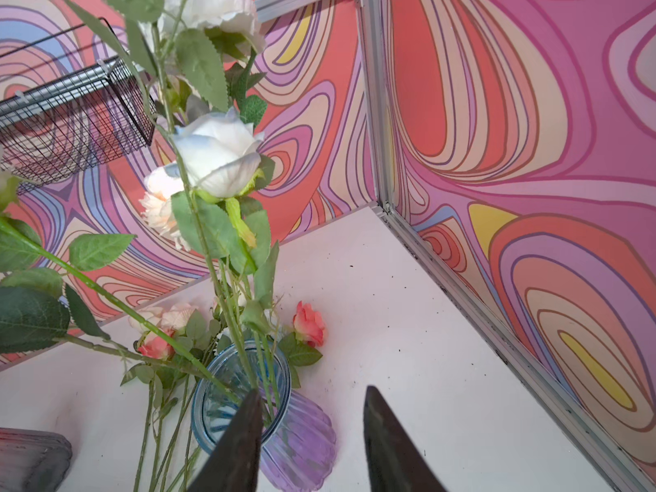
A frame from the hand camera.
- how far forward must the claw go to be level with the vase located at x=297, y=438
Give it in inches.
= 5
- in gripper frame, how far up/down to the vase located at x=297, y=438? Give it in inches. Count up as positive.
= -9
